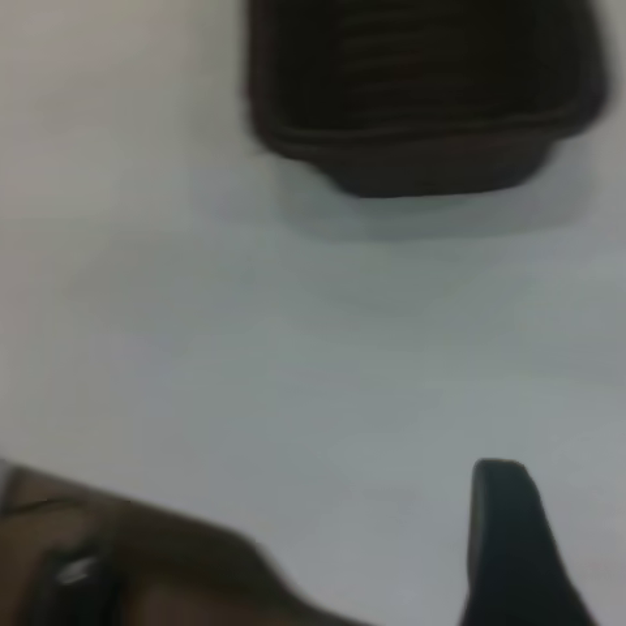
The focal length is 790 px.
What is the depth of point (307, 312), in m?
0.485
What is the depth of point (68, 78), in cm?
57.8
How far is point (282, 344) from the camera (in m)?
0.479
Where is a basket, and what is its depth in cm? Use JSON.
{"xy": [424, 93], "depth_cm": 53.3}
